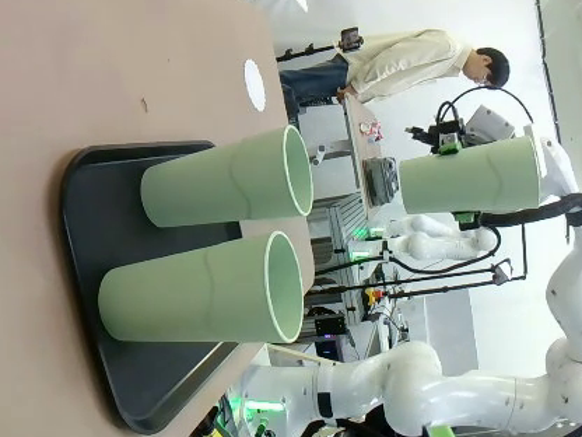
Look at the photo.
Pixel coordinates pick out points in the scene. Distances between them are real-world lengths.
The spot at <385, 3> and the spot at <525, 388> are 287.3 cm apart.
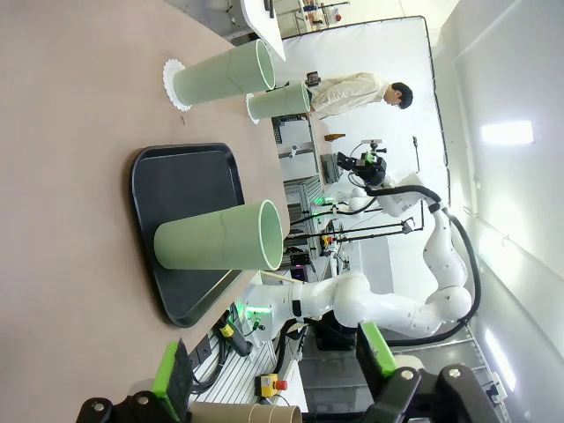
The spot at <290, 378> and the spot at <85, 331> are 106.3 cm apart.
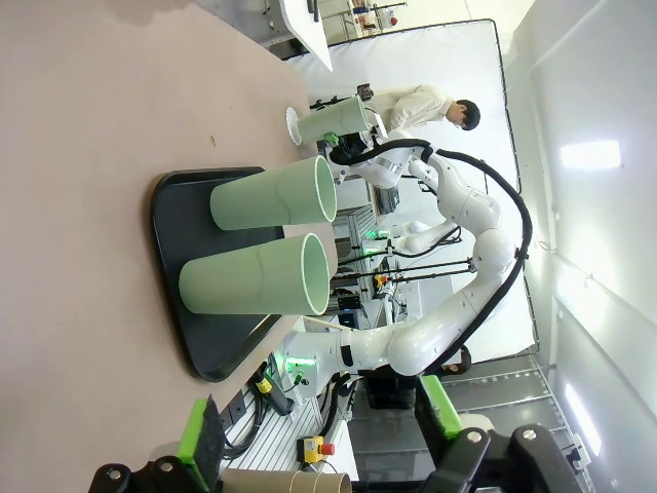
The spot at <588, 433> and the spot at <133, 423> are 406.9 cm apart.
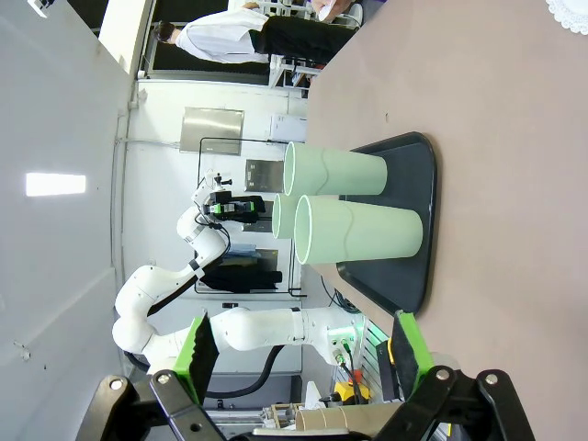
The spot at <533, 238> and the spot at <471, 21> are 26.0 cm apart.
